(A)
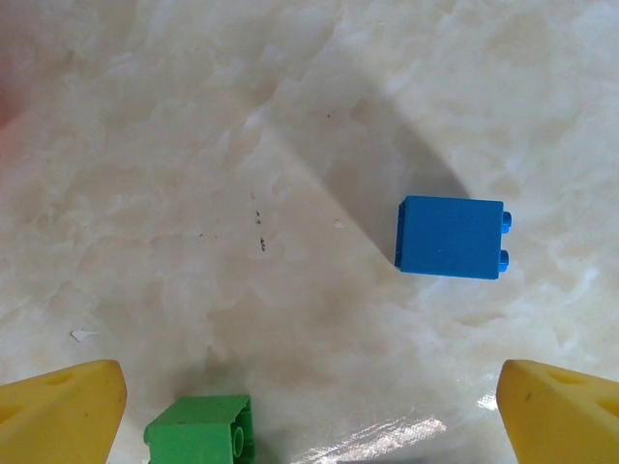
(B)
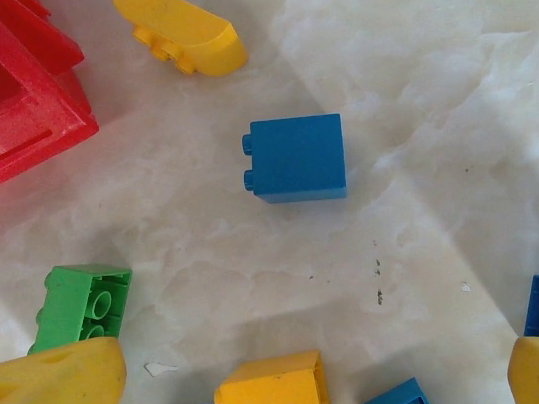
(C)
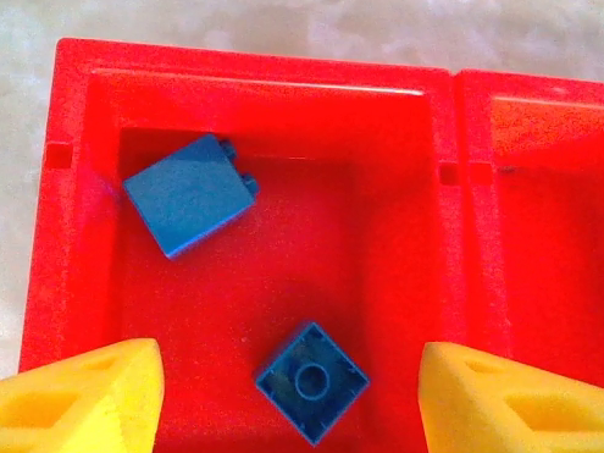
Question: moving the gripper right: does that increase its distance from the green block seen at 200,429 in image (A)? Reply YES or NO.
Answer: YES.

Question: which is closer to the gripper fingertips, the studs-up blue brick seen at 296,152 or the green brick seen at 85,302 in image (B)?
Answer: The studs-up blue brick.

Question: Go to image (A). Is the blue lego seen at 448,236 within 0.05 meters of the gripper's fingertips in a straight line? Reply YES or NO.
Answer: NO.

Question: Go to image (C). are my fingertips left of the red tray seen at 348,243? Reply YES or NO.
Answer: YES.

